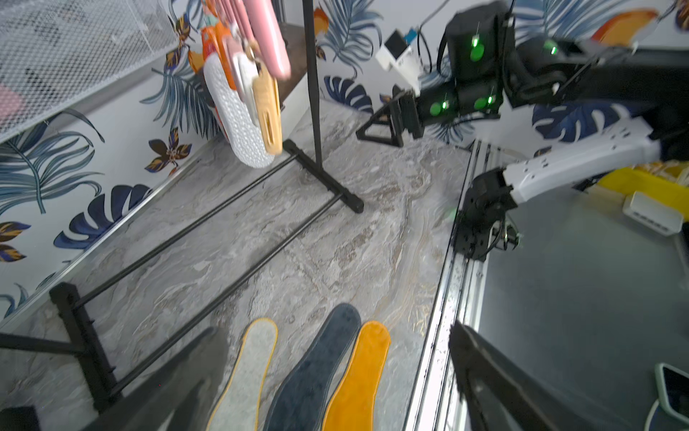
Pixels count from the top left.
**Which sits closer to the camera, the surface at 310,361 or the surface at 527,22, in this frame?**
surface at 310,361

**Which is further into the scene, the surface at 281,402 or the surface at 506,314?**
surface at 506,314

**From this vantage point, how far off is the surface at 471,46, in inches? Just the number.**
12.0

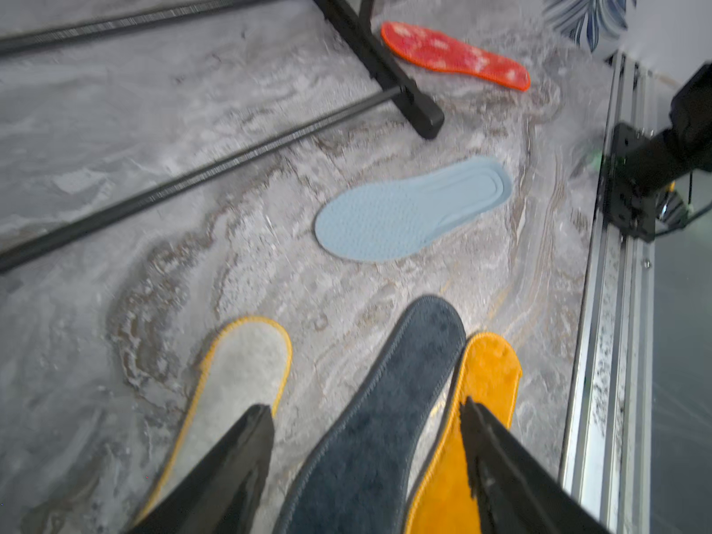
**Which sits closer to the camera, the surface at 202,204 or the surface at 701,281, in this frame?**
surface at 202,204

**Which is further into the scene, the surface at 572,476 or the surface at 517,87?**
surface at 517,87

**From this vantage point, how far off is the surface at 281,285, in inches? Just the number.**
10.5

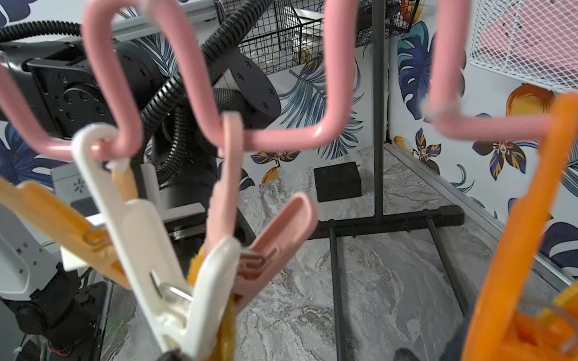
**Which sits closer to the camera, the surface at 501,323 or the surface at 401,234, in this frame?**
surface at 501,323

**From this vantage point, how far off is the surface at 45,325, in inches? Just the number.**
18.0

